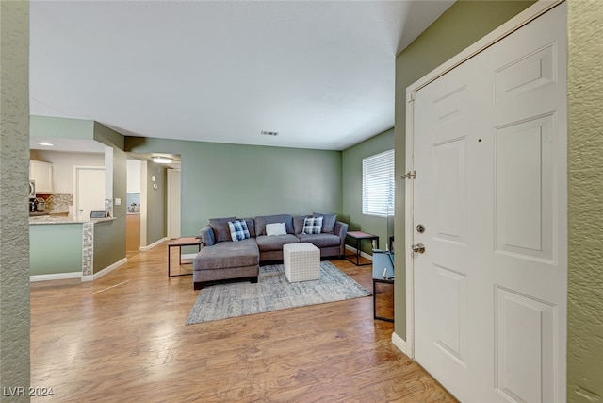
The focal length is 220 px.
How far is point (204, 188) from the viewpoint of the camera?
15.8 ft

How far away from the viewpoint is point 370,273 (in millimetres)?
3805

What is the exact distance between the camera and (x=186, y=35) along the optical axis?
5.54 ft

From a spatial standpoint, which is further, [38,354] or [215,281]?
[215,281]

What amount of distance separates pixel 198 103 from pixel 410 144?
260 cm

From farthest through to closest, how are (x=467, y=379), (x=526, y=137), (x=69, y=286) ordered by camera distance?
(x=69, y=286)
(x=467, y=379)
(x=526, y=137)

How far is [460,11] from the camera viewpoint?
1386 millimetres

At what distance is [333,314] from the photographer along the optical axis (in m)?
2.43

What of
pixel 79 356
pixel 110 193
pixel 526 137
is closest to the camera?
pixel 526 137

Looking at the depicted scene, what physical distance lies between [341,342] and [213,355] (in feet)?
3.57

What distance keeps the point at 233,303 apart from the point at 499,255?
2.59 meters

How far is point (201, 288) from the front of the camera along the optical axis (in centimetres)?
314

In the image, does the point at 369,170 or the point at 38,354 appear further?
the point at 369,170

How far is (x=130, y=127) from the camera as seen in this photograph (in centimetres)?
384

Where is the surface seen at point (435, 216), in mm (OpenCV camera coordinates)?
(933, 105, 1541)

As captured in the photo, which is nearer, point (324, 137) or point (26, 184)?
point (26, 184)

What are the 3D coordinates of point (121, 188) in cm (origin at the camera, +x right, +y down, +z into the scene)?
(-338, -25, 415)

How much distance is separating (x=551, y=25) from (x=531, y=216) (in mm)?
851

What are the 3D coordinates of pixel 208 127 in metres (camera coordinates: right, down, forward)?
(-1.61, -1.28, 3.86)

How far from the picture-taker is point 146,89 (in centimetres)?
250

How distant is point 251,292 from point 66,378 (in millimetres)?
1738

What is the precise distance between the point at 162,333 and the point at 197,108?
8.82 ft

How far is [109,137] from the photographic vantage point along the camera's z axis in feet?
12.5
